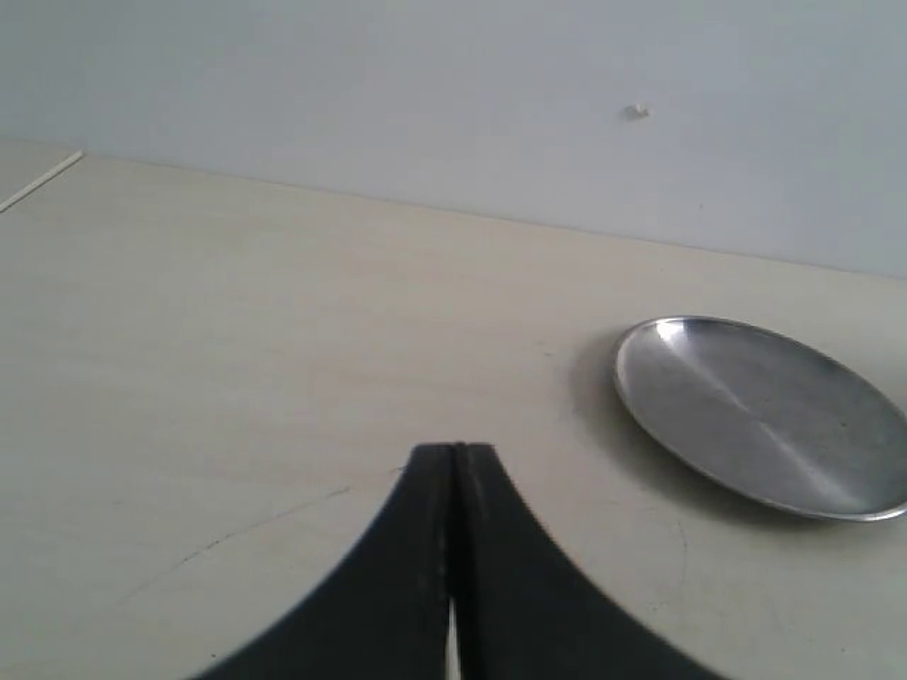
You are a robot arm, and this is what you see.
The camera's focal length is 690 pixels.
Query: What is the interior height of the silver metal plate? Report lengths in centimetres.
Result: 1.5
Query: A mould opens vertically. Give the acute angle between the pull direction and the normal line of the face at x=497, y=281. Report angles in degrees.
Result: 0
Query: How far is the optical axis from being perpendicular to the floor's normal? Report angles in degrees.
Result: 34
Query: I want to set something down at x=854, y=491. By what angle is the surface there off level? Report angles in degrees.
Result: 11
